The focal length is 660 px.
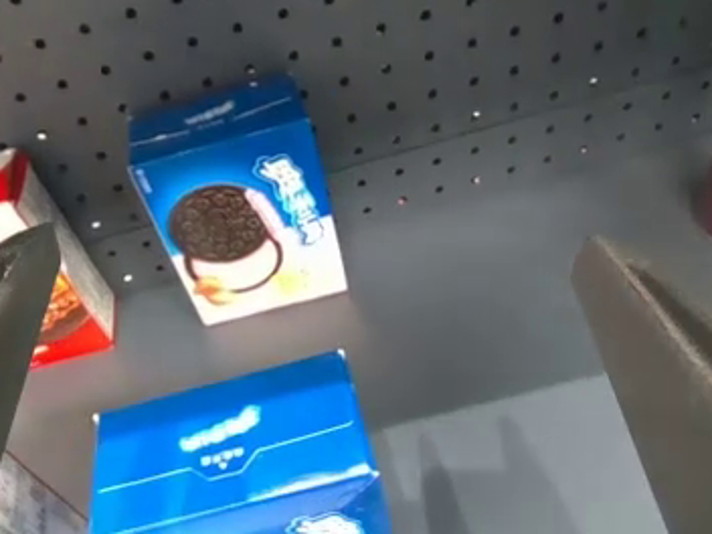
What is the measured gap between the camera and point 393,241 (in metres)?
0.47

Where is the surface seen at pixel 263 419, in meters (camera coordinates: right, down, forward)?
(-0.031, 0.051, 0.216)

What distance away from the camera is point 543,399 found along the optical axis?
0.37m

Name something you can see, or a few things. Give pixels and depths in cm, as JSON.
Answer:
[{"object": "back blue cookie box", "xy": [231, 223], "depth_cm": 38.1}]

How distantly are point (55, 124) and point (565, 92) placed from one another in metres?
0.31

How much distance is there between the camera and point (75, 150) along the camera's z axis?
38.5 cm

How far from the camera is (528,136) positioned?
0.46 m

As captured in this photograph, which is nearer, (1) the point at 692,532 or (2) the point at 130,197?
(1) the point at 692,532

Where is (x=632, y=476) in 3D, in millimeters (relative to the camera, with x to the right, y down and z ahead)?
(132, 102, 336)

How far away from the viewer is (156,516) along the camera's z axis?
0.20 metres

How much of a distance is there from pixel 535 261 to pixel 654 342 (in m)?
0.35

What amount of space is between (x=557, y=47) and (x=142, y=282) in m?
0.31

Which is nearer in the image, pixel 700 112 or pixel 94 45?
pixel 94 45

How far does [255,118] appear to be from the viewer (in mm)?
349

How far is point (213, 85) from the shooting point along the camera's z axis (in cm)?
38.0

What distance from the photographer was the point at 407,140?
1.439 feet

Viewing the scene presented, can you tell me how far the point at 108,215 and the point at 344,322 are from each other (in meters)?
0.17

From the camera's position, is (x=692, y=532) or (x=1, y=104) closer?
(x=692, y=532)
